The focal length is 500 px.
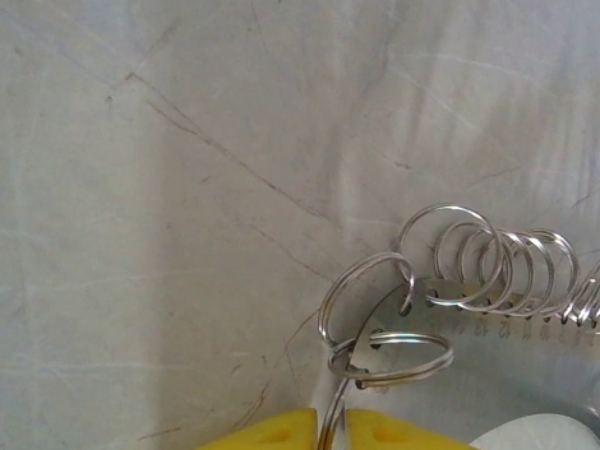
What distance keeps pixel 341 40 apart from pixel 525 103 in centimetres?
6.8

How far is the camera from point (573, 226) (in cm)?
15.7

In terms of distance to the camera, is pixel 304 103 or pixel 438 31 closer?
pixel 304 103

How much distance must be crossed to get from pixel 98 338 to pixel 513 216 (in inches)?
4.37

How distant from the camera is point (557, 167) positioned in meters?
0.152

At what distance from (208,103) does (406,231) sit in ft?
0.170

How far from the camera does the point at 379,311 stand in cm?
10.6

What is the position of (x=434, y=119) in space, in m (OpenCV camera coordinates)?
(0.032, -0.025, 0.119)

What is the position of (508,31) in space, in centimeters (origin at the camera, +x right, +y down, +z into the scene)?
(5.8, -5.4, 13.7)

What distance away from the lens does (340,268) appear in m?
0.101

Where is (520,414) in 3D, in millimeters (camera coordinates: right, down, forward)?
(63, 54, 137)

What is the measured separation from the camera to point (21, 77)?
0.231 feet

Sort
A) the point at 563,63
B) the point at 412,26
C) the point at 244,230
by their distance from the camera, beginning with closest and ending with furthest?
the point at 244,230
the point at 412,26
the point at 563,63

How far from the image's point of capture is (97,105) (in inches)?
2.99

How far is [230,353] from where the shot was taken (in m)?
0.087

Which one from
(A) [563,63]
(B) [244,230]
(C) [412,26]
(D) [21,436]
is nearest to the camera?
(D) [21,436]

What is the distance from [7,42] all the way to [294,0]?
0.163 ft

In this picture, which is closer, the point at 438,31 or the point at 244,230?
the point at 244,230

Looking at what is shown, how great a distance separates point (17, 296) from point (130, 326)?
0.016 meters

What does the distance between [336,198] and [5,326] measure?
0.060 meters

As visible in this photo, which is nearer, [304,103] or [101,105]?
[101,105]

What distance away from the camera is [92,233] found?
0.246 feet

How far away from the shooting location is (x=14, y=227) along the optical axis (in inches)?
2.73
